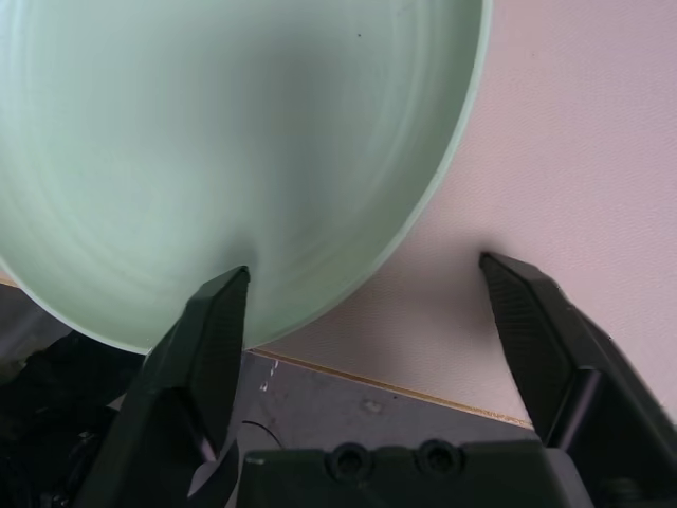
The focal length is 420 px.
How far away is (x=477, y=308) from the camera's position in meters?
0.15

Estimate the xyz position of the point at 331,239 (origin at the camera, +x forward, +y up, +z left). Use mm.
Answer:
(152, 5, 1)

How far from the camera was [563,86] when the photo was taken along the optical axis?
13.1 cm

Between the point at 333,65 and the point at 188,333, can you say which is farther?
the point at 333,65

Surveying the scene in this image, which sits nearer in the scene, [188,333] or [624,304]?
[188,333]

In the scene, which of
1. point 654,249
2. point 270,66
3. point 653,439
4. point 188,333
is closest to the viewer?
point 653,439

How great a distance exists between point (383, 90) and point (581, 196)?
0.245ft

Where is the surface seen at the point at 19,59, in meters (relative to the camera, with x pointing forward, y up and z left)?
(0.171, 0.081, 0.130)

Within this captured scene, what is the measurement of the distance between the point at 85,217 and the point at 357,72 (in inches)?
4.86

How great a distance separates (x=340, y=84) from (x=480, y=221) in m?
0.07

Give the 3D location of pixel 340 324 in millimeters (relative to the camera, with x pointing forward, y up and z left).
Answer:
(161, -27, -3)

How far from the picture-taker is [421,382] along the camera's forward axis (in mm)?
154

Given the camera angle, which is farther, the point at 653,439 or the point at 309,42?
the point at 309,42

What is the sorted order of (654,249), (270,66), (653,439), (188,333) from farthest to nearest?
(270,66)
(654,249)
(188,333)
(653,439)

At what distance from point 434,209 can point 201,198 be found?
0.301 ft

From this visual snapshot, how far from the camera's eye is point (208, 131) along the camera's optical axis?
0.17 meters

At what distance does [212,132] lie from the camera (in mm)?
165

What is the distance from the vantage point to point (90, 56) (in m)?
0.17

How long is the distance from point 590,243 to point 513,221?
2.5 cm

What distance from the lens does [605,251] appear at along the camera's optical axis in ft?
0.43

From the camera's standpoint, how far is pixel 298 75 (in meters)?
0.15

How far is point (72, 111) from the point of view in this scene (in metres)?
0.18

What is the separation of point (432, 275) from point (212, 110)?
0.11m
